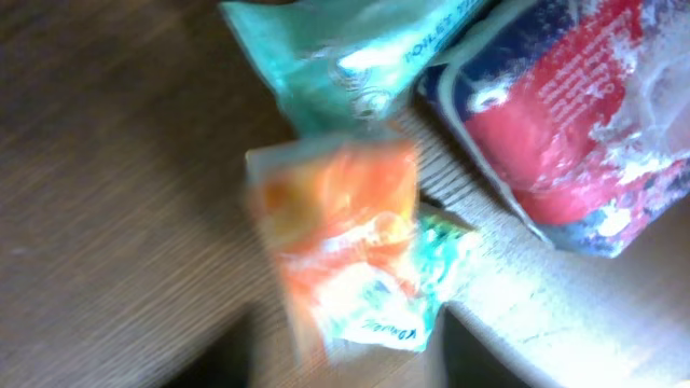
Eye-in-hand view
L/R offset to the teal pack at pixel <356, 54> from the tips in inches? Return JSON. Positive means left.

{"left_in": -0.2}

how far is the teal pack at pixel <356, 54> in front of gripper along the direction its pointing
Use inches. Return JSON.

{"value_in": 2.1}

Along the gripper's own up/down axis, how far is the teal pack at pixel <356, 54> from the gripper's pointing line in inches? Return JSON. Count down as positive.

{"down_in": -2.5}

